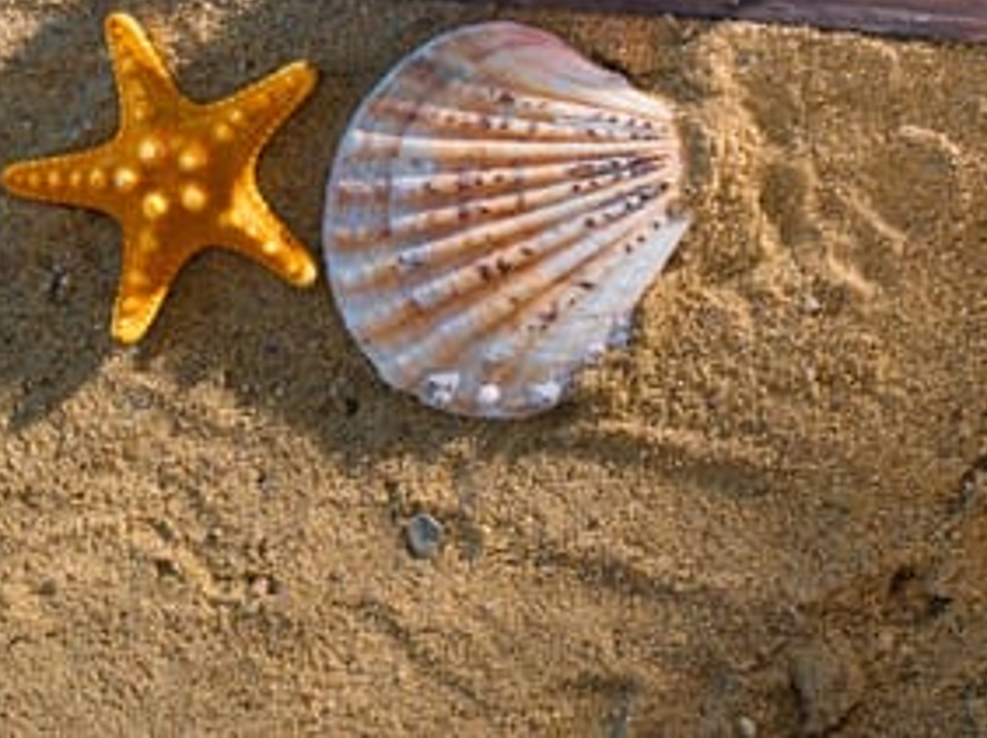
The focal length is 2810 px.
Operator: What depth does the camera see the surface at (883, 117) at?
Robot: 604 millimetres
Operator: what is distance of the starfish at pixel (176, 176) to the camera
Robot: 606 millimetres
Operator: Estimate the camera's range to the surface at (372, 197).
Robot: 608 millimetres
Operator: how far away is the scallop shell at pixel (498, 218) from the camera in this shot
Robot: 605 millimetres
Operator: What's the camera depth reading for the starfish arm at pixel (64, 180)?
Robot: 610 millimetres
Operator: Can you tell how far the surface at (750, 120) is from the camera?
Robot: 608 millimetres
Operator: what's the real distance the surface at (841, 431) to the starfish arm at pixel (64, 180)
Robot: 175 millimetres
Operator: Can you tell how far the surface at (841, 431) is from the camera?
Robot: 600 millimetres
